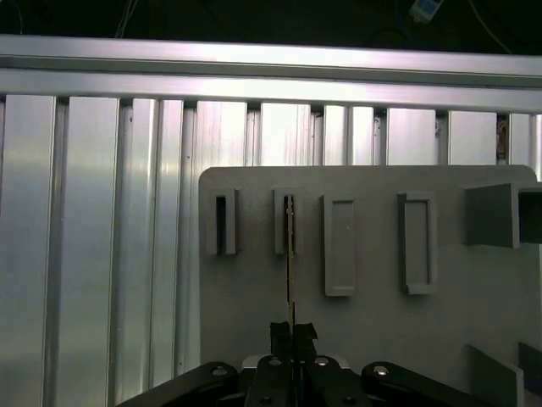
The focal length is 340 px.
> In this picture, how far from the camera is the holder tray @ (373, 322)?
200 millimeters.
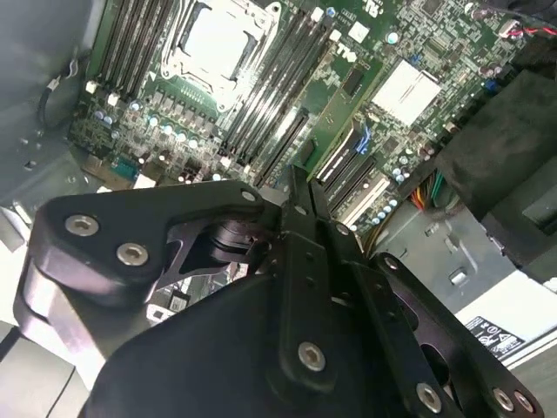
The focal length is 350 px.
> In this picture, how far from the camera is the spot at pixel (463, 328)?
101 millimeters.
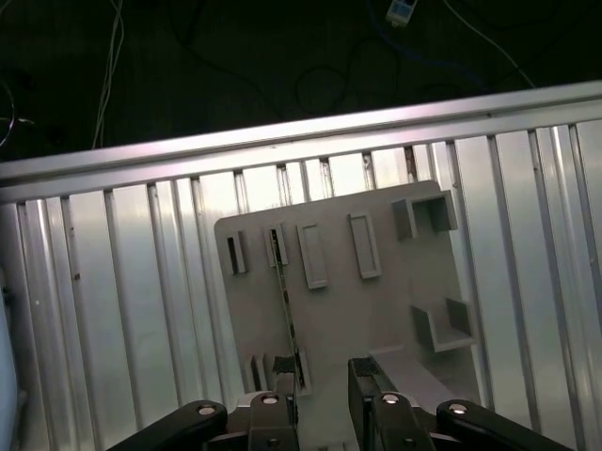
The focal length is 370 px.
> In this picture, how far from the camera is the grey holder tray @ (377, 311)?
333 millimeters.
